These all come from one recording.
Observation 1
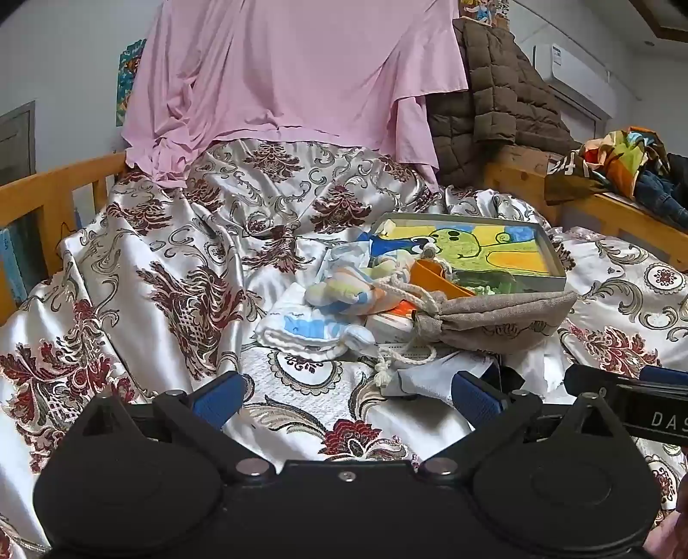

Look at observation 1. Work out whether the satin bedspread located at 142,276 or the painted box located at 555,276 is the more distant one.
The painted box, I'd say.
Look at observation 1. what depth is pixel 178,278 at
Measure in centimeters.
About 36.0 centimeters.
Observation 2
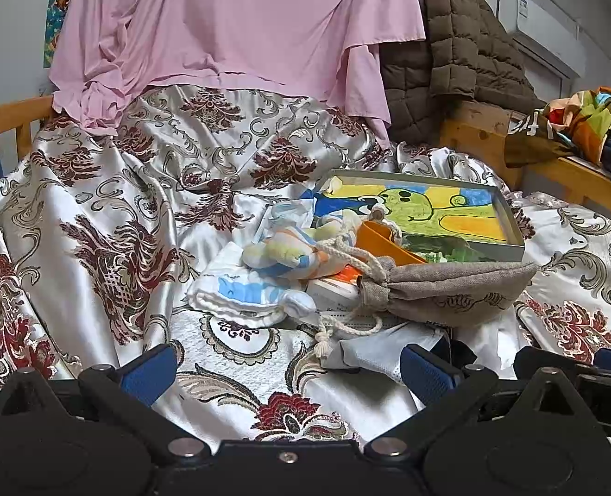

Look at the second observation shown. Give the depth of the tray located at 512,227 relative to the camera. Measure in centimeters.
Looks like 50.1 centimeters.
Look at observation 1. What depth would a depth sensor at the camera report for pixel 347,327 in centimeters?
It's about 31.1 centimeters away.
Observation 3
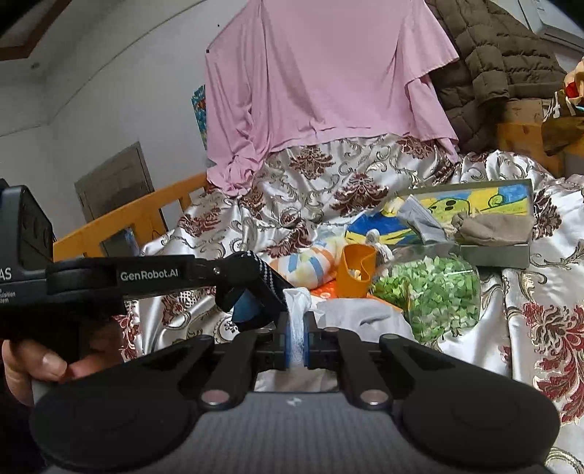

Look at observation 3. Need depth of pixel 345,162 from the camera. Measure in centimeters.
Looks like 84.2 centimeters.
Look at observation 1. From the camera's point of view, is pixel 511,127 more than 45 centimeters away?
yep
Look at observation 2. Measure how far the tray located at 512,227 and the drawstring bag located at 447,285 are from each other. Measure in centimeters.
My estimate is 35.5 centimeters.
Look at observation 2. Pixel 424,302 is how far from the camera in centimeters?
About 26.6 centimeters.
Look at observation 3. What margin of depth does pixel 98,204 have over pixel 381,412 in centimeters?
Pixel 98,204 is farther by 168.1 centimeters.
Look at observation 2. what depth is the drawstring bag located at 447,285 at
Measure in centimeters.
Roughly 24.3 centimeters from the viewpoint.
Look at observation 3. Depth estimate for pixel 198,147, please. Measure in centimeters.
Pixel 198,147 sits about 141.2 centimeters away.
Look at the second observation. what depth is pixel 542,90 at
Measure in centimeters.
Depth: 166.9 centimeters.
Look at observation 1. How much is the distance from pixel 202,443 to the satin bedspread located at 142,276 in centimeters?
27.9 centimeters
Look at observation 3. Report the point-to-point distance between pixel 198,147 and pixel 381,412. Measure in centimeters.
Looks like 161.4 centimeters.
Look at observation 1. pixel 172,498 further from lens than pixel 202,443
nope
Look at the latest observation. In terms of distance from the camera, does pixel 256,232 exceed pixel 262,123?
nope
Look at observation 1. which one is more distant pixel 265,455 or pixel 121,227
Pixel 121,227 is the more distant one.
